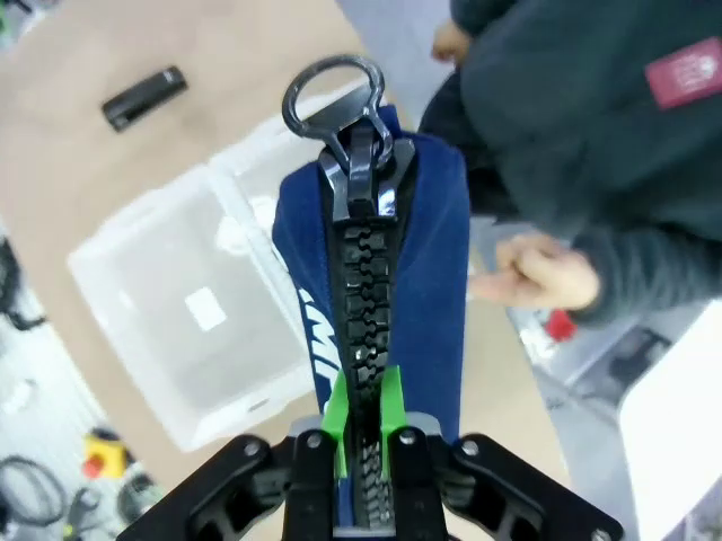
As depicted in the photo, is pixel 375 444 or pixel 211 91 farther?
pixel 211 91

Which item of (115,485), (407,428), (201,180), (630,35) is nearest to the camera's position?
(407,428)

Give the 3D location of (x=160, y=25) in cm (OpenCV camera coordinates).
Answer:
(-28.7, -35.8, 45.5)

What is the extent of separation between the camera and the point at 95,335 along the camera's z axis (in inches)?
19.40

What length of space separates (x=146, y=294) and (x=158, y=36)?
1.198 feet

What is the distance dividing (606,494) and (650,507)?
1.39m

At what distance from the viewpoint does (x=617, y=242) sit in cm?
34.5

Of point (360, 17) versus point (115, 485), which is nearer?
point (115, 485)

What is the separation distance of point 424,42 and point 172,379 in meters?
1.43

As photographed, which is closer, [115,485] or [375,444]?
[375,444]

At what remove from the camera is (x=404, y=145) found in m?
0.12

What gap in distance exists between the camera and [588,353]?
1.49 metres

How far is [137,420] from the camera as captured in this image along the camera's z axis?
0.51m

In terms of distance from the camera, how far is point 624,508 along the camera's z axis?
181.1 cm

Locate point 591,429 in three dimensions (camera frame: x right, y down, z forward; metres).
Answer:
(1.092, 0.729, 1.640)

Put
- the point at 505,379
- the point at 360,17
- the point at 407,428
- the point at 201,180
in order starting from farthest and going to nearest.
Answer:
the point at 360,17, the point at 505,379, the point at 201,180, the point at 407,428

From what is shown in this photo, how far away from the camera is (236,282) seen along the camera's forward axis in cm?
51.2

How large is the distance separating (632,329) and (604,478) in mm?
843

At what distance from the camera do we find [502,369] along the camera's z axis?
0.58m

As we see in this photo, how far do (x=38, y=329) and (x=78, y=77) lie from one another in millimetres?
463

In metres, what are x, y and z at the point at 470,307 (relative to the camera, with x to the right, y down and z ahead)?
(0.153, 0.043, 0.560)

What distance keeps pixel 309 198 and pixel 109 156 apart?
19.37 inches

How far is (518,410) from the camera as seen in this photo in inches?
23.41
